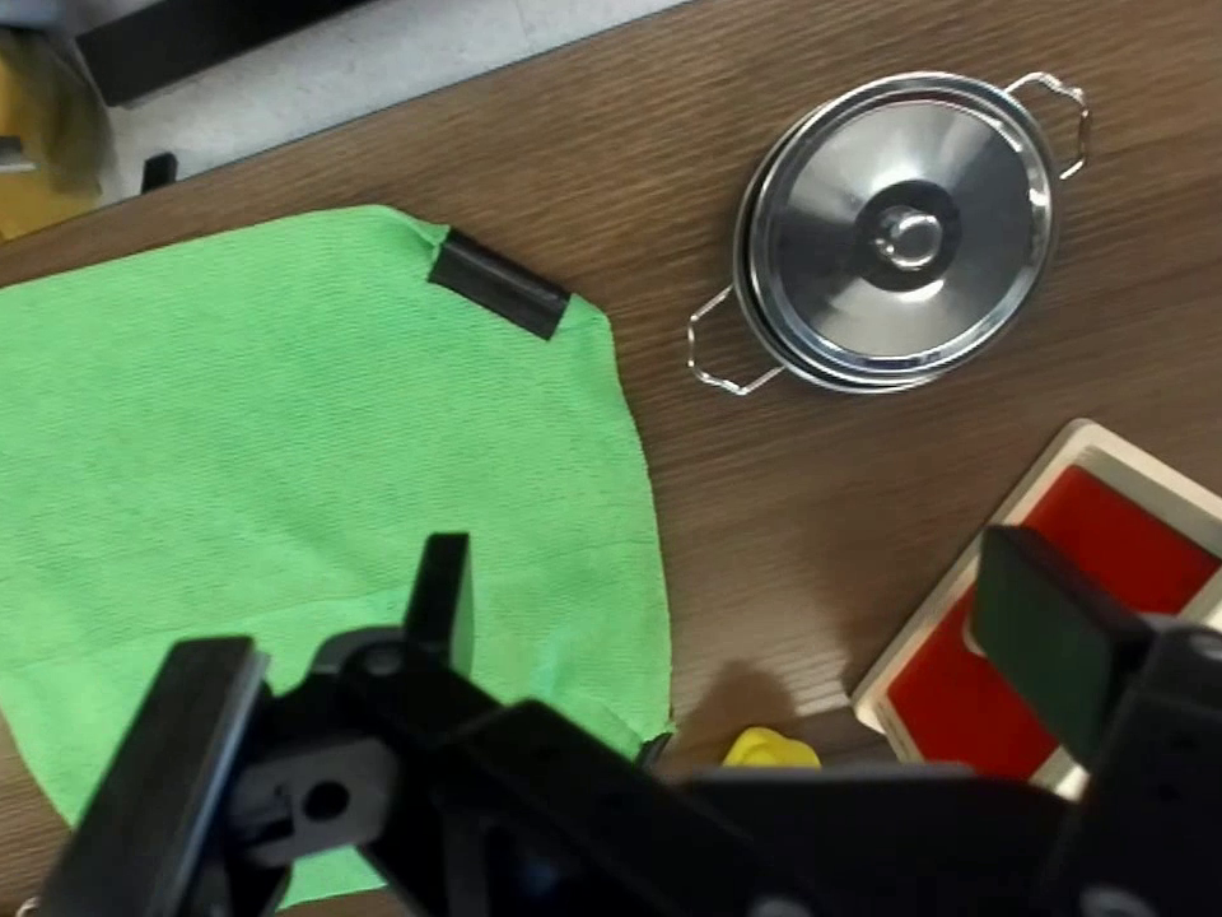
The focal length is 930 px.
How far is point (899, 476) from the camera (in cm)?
35.8
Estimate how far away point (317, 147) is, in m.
0.332
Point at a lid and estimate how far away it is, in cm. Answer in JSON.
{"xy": [839, 279], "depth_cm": 31.7}
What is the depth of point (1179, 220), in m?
0.319
